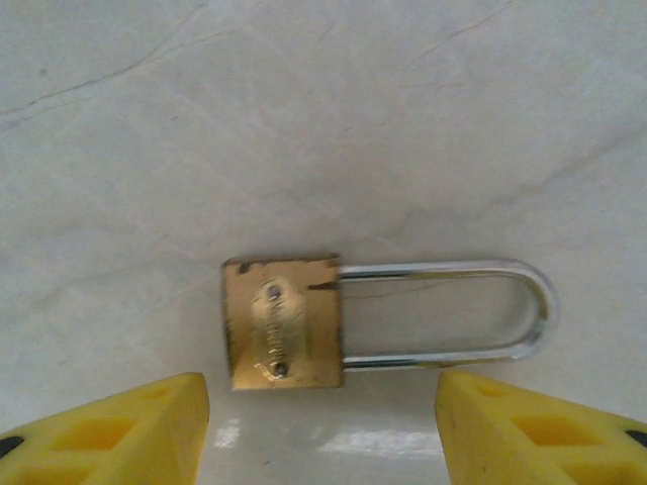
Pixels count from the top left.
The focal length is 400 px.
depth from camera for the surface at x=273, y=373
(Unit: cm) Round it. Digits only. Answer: 9
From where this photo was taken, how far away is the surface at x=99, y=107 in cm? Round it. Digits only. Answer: 9
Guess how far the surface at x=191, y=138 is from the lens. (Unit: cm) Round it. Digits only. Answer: 9
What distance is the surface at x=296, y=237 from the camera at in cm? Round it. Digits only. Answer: 10
